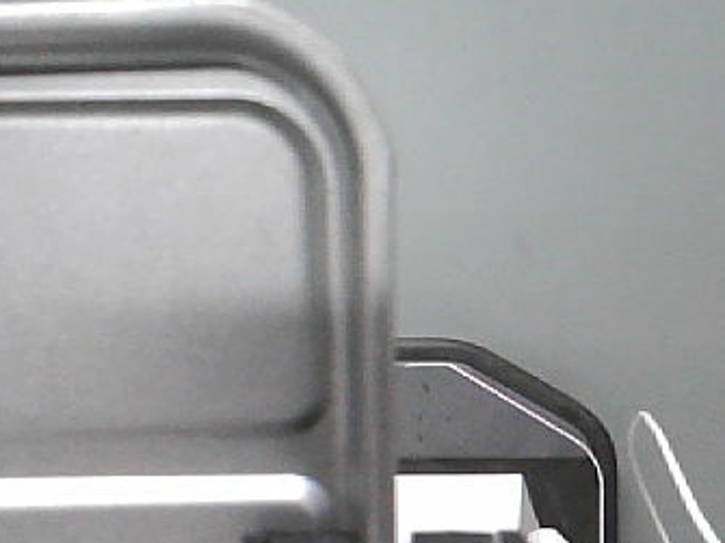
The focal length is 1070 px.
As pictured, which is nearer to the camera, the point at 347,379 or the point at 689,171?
the point at 347,379

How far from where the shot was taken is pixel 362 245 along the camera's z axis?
0.137m

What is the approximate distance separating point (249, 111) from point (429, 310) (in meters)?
0.955

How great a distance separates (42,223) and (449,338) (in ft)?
3.283

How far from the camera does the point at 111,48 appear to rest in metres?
0.135

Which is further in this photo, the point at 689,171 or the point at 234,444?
the point at 689,171

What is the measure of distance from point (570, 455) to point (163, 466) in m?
1.012

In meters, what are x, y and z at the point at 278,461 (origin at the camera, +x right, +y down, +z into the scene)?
(-0.011, 0.026, 0.144)

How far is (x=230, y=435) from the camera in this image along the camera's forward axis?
0.472 ft

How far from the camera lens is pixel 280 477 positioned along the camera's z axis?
0.145 metres

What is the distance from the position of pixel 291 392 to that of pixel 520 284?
2.598 ft

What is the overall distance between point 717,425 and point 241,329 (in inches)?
37.51

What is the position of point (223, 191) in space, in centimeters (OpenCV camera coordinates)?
(-1.8, -1.0, 13.8)

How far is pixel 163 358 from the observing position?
142 mm

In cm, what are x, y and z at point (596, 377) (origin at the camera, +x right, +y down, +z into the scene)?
(22.2, 10.1, 101.2)

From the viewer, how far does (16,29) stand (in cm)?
13.4

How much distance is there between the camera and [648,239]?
0.912 m

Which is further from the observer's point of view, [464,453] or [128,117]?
[464,453]

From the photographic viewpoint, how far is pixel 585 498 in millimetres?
1120

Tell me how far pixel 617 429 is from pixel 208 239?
1.093 m

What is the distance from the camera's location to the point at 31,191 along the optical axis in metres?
0.140
